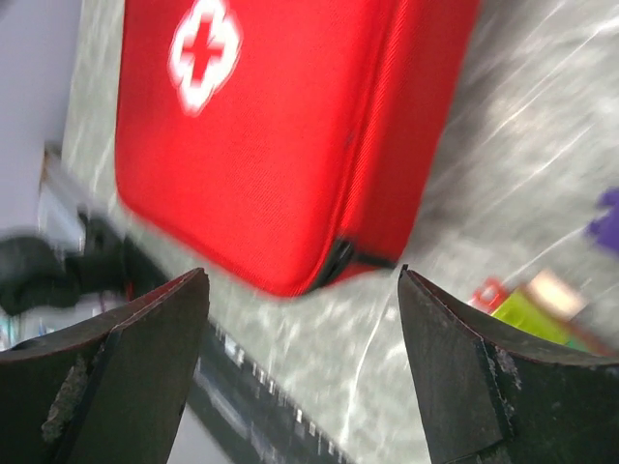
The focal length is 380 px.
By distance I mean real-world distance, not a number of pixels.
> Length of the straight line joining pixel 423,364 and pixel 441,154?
0.17 m
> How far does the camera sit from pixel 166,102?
0.25 m from the camera.
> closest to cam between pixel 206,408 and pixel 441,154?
pixel 441,154
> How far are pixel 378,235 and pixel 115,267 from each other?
Roughly 0.39 m.
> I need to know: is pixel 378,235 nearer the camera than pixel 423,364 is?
no
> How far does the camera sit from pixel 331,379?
Approximately 0.32 m.
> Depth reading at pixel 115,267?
Estimated at 0.48 m.
